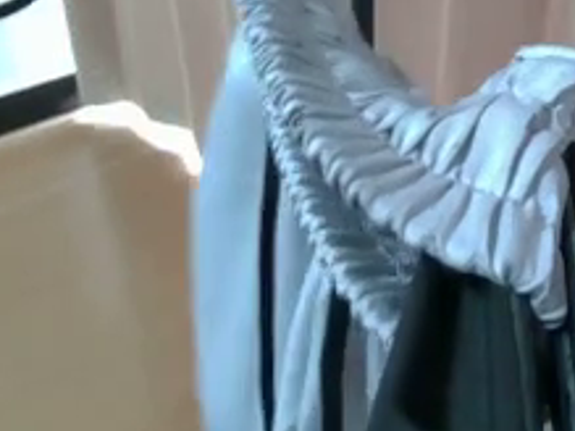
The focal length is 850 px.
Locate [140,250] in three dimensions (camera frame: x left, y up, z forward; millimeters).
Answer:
(237, -59, 1515)

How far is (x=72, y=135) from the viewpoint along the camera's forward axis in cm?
182.0

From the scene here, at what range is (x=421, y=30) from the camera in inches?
42.03

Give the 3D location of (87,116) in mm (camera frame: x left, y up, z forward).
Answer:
(386, 200, 1812)

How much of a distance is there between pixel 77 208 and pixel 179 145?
212mm

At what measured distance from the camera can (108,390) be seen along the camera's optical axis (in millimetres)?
1286

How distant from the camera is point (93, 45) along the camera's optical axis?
1676 millimetres

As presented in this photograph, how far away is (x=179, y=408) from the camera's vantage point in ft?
4.080

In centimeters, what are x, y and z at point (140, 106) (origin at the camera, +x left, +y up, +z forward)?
(26.1, 20.4, 165.9)

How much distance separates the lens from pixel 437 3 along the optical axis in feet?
3.376

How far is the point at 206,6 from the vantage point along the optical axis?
1.382 metres

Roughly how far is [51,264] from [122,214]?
15.5 centimetres

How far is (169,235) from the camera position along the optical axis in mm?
1546

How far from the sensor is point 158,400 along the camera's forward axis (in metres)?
1.261
